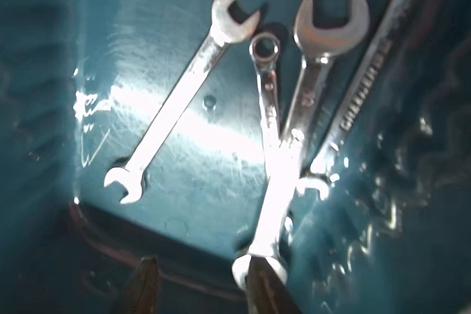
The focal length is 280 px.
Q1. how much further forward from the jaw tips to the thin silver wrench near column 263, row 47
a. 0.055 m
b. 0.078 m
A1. a

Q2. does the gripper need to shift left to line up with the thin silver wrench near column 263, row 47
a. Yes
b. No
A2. b

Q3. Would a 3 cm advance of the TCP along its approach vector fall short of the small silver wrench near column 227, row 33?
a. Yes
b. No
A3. a

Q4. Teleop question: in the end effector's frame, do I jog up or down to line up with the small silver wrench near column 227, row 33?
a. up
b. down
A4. a

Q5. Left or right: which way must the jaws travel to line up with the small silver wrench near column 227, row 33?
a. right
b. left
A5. a

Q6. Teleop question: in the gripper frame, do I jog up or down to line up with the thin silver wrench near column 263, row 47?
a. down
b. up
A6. b

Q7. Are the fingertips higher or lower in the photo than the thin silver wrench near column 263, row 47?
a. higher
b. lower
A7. b

